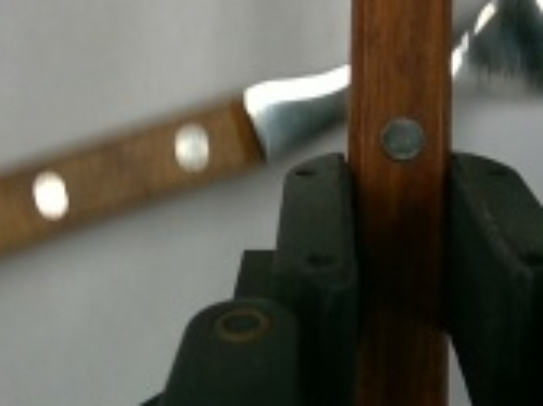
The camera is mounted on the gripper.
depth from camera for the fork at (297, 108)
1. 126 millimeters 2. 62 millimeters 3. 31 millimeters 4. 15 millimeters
1. 126 millimeters
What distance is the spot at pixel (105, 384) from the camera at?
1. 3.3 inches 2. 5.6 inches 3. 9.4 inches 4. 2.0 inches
2. 5.6 inches
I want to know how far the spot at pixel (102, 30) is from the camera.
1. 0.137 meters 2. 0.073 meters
1. 0.137 meters
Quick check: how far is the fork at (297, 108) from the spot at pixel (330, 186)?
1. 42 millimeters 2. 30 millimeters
1. 42 millimeters
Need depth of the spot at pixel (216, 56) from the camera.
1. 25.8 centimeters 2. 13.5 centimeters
2. 13.5 centimeters
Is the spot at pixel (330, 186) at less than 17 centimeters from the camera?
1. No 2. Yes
2. Yes
